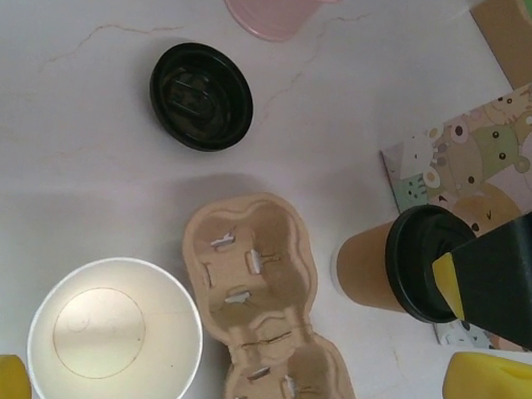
Prompt: how far is the black lid seen at (201, 95) off the gripper line vertically in the hand cam
Response: Up: 1.6 cm

Prompt: What's the z-distance of the black lid seen at (201, 95) from the camera?
Response: 34.8 cm

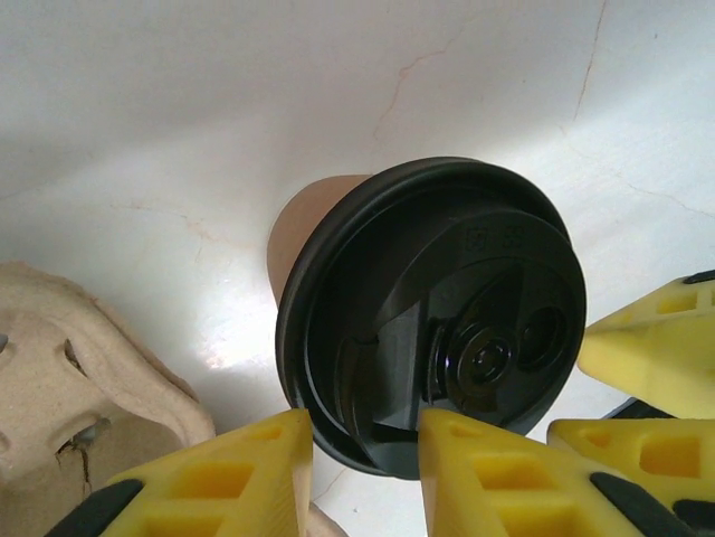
Prompt: how far is the black lid seen at (436, 293) off the gripper line vertically in the hand cam
Response: Up: 2.7 cm

Prompt: What's the z-distance of the black lid seen at (436, 293) from the camera?
Response: 9.3 cm

